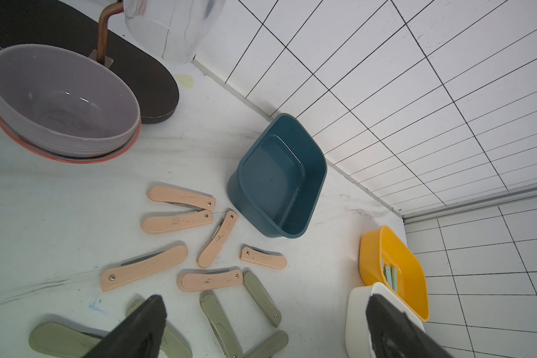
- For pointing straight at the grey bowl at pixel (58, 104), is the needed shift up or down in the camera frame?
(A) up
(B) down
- (A) up
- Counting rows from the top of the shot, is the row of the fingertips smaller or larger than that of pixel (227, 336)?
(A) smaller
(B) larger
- (A) smaller
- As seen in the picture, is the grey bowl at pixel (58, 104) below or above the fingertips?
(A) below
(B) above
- (B) above
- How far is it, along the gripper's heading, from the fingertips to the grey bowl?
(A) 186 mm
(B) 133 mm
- (A) 186 mm
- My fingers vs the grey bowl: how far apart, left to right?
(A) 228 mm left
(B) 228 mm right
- (A) 228 mm left
